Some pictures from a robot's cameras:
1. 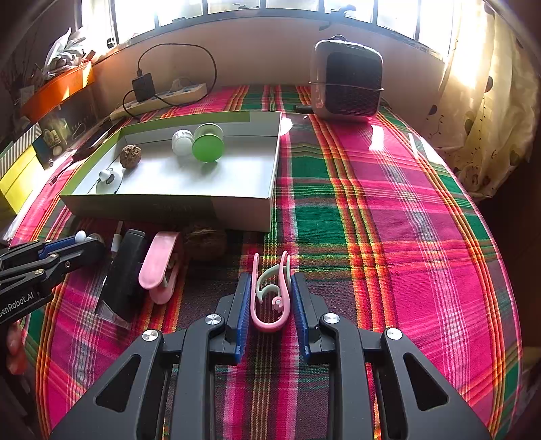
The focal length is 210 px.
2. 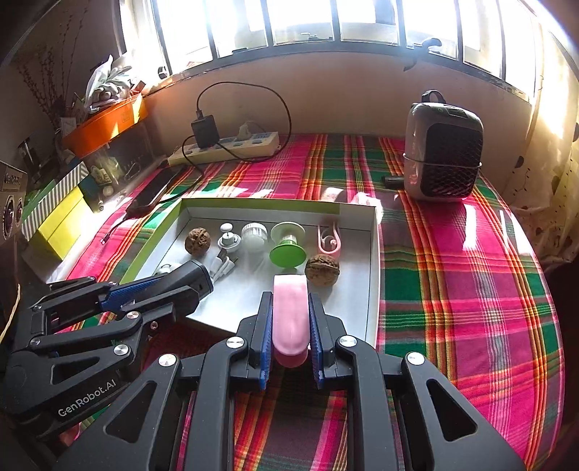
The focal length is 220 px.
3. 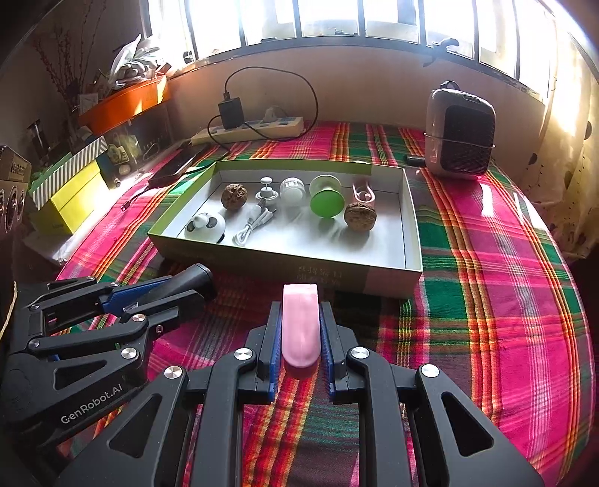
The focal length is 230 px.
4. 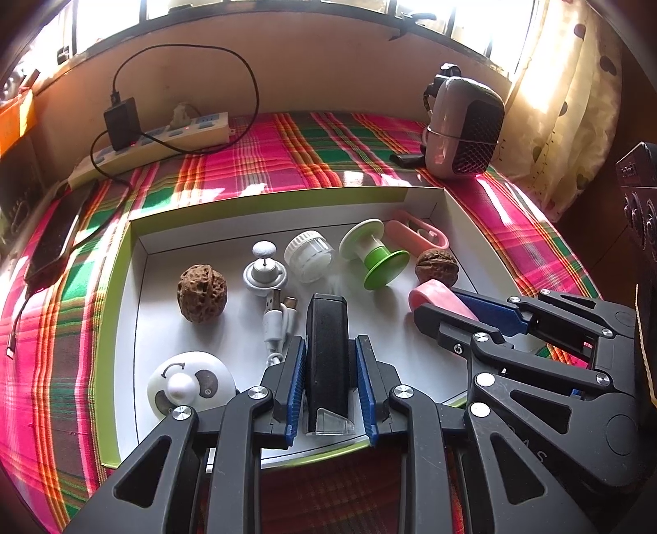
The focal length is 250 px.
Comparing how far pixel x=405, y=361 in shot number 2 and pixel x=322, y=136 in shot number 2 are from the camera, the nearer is pixel x=405, y=361 in shot number 2.
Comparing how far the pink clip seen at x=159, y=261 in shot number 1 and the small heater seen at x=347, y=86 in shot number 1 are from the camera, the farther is the small heater.
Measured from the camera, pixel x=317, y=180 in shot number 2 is 31.9cm away.
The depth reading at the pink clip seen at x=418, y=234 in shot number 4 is 17.7cm.
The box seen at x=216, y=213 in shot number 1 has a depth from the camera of 13.9cm.
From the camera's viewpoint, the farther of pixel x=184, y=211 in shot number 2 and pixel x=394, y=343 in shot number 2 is pixel x=184, y=211 in shot number 2.
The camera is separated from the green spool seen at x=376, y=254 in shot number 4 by 14.4cm.
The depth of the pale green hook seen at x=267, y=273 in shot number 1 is 12.8cm.
